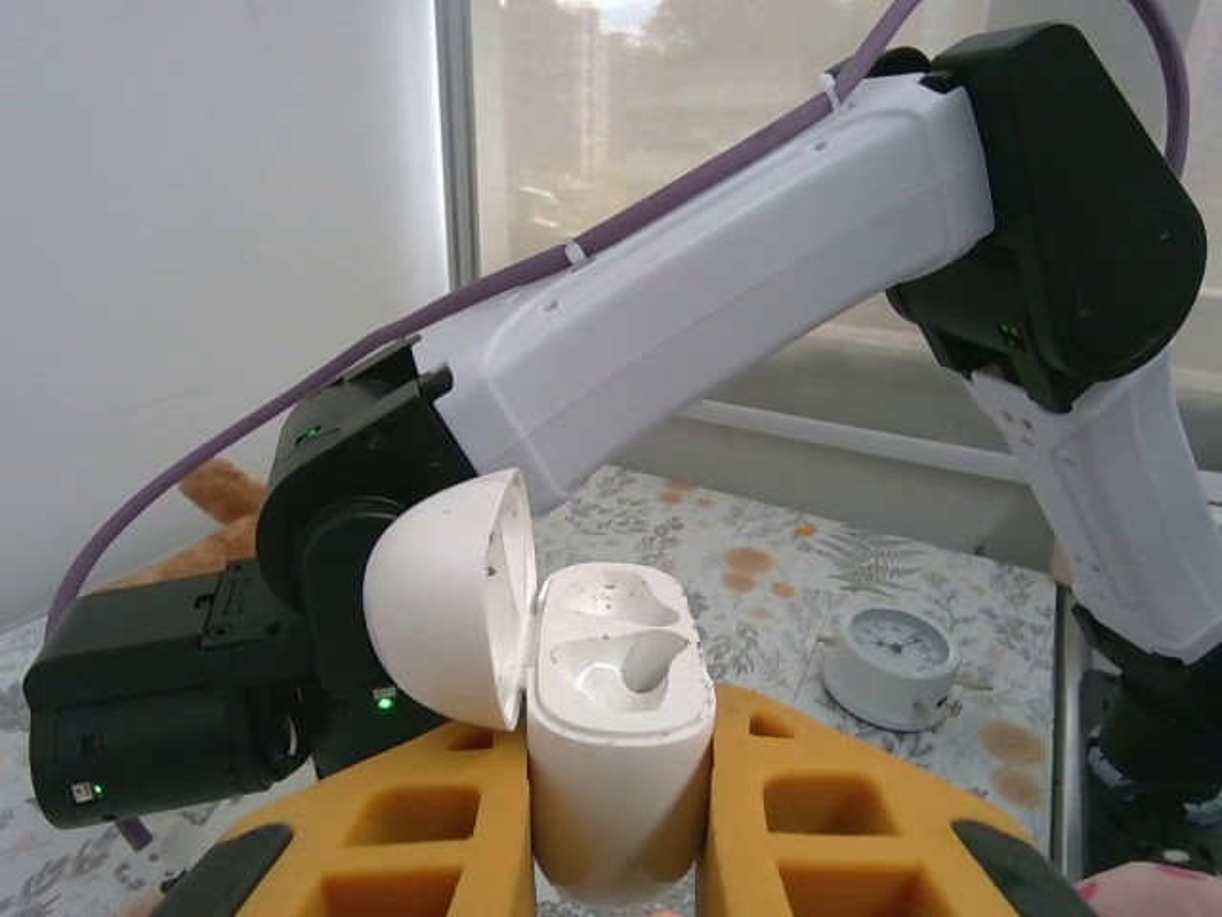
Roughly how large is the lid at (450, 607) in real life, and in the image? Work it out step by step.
Actual span ≈ 2.6 cm
Opposite edges: (450, 488), (450, 717)
Apparent span = 717 − 488 = 229 px
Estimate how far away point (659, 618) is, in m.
0.09
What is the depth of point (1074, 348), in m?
0.25
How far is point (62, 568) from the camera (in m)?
0.66
